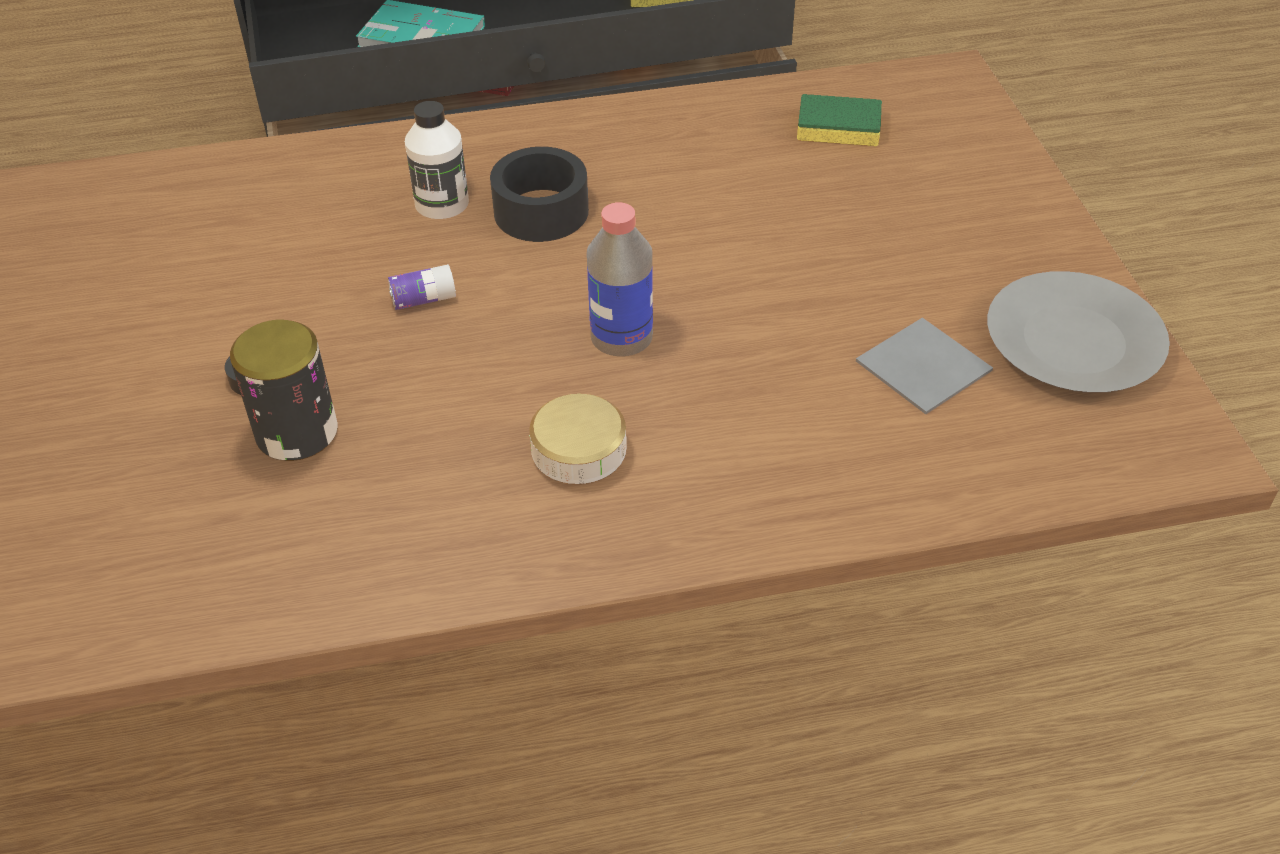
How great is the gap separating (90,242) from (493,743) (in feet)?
2.515

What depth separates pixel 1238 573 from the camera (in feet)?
6.293

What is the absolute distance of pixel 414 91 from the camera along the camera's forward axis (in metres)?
2.113

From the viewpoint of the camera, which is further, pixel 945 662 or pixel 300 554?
pixel 945 662

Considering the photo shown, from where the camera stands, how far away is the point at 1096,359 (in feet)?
4.316

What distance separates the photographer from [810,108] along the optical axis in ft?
5.147

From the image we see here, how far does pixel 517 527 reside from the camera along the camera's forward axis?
1.188m

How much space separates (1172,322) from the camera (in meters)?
2.268

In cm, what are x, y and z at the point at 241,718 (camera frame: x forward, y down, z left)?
(177.7, 37.2, 50.9)

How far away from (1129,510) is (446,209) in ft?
2.451

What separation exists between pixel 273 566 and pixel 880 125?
32.48 inches

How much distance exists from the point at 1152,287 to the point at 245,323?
1.578 metres

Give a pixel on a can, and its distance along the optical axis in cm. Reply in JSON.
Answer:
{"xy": [284, 389], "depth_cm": 117.5}

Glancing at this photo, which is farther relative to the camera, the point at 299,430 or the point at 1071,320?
the point at 1071,320

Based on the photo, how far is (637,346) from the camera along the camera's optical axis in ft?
4.354

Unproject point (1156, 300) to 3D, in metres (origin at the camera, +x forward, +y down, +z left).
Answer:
(2.305, -0.210, -0.856)

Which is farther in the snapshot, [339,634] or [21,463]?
[21,463]

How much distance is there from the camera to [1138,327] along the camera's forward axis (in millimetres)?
1336

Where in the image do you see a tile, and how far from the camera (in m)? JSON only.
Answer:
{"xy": [924, 365], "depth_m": 1.312}
